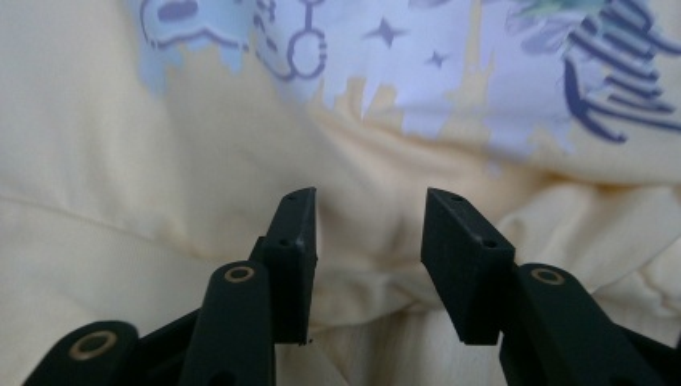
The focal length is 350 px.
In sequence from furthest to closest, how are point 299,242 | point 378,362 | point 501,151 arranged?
point 501,151 > point 378,362 > point 299,242

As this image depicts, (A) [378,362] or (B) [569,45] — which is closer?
(A) [378,362]

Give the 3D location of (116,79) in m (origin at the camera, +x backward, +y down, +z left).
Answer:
(-0.113, -0.037, 0.074)

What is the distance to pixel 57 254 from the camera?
103 millimetres

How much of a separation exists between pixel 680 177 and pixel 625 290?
0.205 ft

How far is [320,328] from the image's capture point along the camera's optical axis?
0.098 m

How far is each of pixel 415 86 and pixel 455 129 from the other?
2.2 cm

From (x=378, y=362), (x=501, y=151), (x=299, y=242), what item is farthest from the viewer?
(x=501, y=151)

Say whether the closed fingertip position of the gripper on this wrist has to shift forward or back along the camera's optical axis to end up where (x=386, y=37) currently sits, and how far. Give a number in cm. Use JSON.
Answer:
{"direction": "forward", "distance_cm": 2.1}

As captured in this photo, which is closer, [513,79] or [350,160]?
[350,160]

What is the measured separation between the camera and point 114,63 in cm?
11.4

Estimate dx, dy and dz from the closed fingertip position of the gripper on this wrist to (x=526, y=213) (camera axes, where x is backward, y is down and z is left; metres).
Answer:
(0.000, -0.001, -0.051)

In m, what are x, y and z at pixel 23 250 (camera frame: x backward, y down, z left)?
(-0.102, 0.017, 0.094)

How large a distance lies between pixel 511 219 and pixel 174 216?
10.6 cm

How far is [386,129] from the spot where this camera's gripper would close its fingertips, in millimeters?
29

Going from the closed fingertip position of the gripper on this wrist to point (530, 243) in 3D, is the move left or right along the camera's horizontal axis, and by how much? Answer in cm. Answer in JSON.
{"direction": "right", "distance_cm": 5.0}

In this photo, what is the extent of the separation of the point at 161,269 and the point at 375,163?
7.2cm

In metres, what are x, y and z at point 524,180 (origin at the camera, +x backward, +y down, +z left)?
(-0.119, -0.004, -0.063)

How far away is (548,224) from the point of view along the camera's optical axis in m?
0.112

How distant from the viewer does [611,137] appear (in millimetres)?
131

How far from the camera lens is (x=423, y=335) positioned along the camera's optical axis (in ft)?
0.323

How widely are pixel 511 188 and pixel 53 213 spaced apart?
0.147m

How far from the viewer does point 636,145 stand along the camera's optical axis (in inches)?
5.16

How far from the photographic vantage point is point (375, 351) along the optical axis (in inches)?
3.88

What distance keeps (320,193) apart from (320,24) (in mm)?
71

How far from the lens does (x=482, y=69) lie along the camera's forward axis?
134 mm
